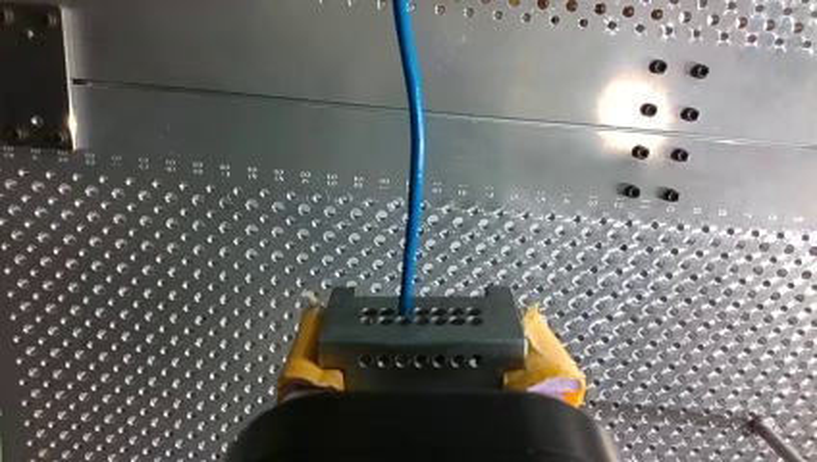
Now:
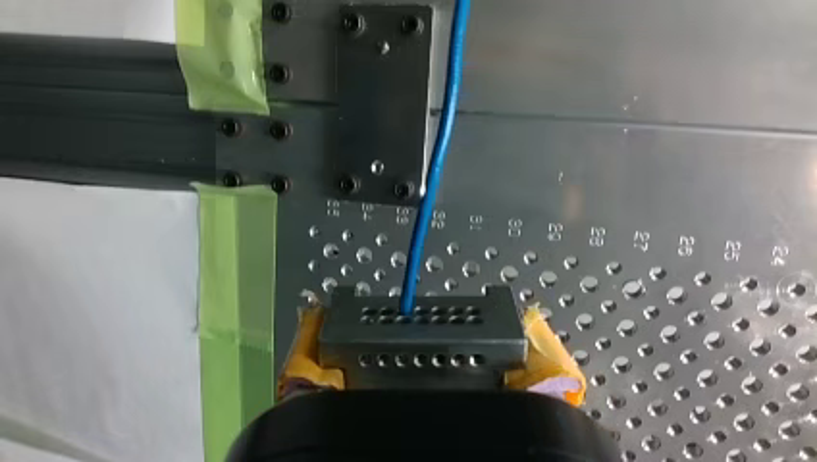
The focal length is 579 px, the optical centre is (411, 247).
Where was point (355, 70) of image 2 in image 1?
[11, 49]
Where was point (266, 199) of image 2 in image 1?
out of view
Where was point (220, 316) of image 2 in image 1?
out of view
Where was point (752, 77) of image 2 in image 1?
[273, 65]
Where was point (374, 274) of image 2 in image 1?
[48, 199]
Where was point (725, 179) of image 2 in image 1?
[268, 129]
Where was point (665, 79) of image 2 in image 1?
[223, 64]
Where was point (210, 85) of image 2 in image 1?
out of view
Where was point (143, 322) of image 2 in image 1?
out of view
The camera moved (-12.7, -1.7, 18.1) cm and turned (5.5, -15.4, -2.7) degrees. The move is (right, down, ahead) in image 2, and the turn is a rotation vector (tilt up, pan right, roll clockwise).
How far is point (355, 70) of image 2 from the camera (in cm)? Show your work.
In image 1: (11, 49)
Lens distortion: small
Corrected for the turn = (11, 49) rotated by (-5.5, 15.4, 2.7) degrees = (223, 118)
Disparity in x = 223 - 355 = -132 px
Pixels from centre = 223 - 411 = -188 px
Depth = (focal length * move right - pixels from centre * move ahead) / disparity = (579 * (-12.7) - (-188) * 18.1) / (-132) = (-7353.3 - (-3402.8)) / (-132) = -3950.5 / (-132) = 29.9 cm
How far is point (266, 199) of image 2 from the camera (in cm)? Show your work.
In image 1: out of view, so can't triangulate
Estimated depth ~ 32.9 cm
